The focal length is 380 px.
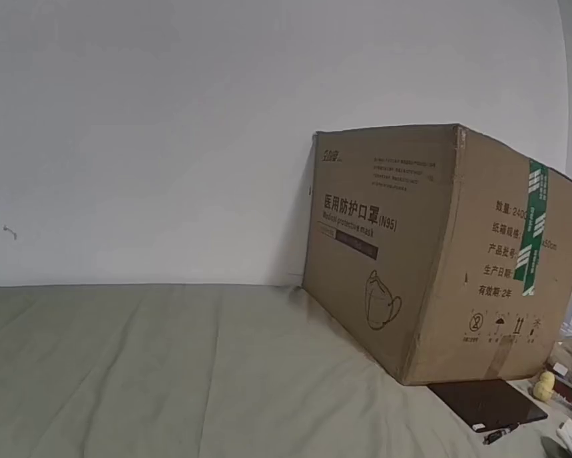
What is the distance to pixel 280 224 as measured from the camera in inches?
48.27

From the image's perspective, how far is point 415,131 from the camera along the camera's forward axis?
2.487ft

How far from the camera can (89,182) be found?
3.261 feet

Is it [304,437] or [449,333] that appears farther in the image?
[449,333]

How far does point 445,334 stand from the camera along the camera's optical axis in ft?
2.351

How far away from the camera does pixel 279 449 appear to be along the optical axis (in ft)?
1.489

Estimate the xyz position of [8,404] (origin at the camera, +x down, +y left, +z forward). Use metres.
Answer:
(0.247, 0.406, 0.408)

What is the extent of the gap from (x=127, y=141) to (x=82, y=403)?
2.554ft

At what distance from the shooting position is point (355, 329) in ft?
3.009

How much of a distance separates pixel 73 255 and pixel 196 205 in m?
0.400

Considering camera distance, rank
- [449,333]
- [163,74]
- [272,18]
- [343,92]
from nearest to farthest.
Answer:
[449,333]
[163,74]
[272,18]
[343,92]

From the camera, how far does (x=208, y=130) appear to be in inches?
43.23

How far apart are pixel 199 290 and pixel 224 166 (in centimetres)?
37.8

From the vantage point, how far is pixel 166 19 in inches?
39.52

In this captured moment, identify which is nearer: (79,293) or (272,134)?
(79,293)

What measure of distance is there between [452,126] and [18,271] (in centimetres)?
117.0

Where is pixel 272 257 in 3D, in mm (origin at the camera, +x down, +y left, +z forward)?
(92, 43, 1234)

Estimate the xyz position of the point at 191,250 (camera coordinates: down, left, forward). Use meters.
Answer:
(0.063, 0.285, 1.135)

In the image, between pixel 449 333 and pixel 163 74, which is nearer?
pixel 449 333

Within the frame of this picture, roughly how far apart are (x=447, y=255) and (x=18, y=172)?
3.571 feet

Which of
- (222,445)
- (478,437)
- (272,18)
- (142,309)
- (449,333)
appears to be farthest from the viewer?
(272,18)

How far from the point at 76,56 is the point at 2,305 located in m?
0.737

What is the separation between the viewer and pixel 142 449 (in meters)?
0.394
